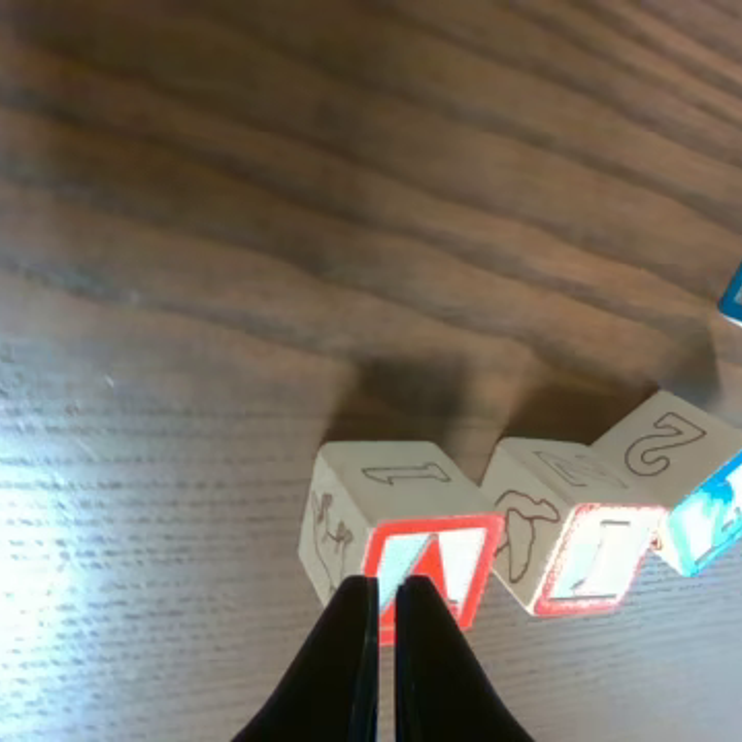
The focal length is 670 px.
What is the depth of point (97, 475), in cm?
12.6
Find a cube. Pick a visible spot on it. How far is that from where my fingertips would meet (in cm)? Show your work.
Where the fingertips would meet: at (375, 609), depth ≈ 9.5 cm
Cube: at (687, 456), depth ≈ 16.3 cm
Ahead = object depth - fingertip depth = 16.3 - 9.5 = 6.8 cm
Right of the fingertips ≈ 7.6 cm
Down from the fingertips ≈ -1.3 cm
Distance = √(ahead² + right² + down²) = √(6.8² + 7.6² + (-1.3)²) = 10.3 cm
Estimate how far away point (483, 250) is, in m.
0.142
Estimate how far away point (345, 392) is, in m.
0.142
